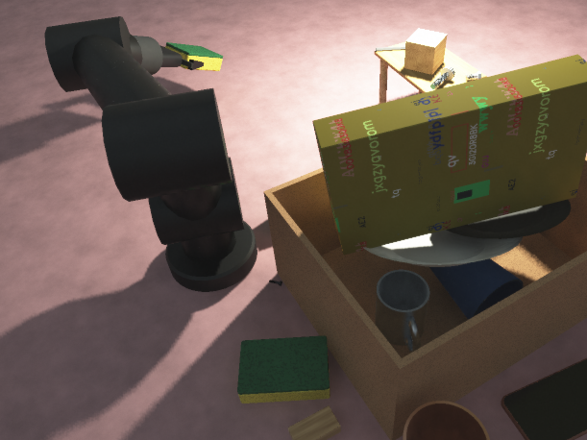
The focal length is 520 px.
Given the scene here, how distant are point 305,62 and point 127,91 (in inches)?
28.53

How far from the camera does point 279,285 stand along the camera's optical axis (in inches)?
31.13

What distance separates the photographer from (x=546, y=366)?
660mm

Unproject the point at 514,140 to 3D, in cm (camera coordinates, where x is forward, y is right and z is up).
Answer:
(57.7, 25.0, 9.0)

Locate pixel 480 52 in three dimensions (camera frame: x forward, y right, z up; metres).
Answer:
(1.239, 0.455, 0.408)

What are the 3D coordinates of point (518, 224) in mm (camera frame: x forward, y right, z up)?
(668, 293, -6)

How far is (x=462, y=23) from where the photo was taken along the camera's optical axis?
4.443 ft

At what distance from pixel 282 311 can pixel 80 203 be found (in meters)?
0.458

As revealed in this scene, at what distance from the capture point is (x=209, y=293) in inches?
31.19

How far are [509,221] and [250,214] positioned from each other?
427 mm

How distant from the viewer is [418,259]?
2.157ft

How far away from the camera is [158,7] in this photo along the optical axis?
5.193ft

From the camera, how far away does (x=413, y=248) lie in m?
0.694

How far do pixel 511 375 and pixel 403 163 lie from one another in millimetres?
312

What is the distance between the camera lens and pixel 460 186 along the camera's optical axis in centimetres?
61.6

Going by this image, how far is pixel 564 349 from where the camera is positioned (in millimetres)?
675
